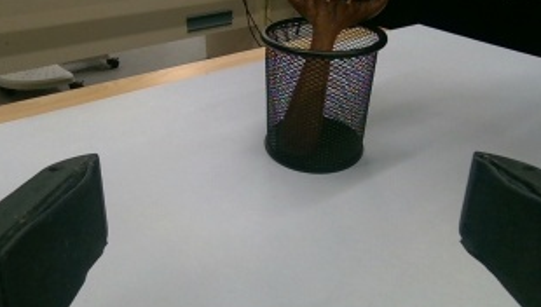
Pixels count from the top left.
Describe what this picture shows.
A black mesh cup holding a brown, wooden-looking object stands on a white surface, with two dark gripper fingers at the left and right edges.
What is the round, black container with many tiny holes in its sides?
It is a mesh pencil cup.
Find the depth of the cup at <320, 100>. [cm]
26.7 cm.
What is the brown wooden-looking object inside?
It is inside the black mesh holder.
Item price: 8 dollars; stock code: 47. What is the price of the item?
The item's price is 8 dollars.
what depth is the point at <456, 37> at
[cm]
59.0 cm.
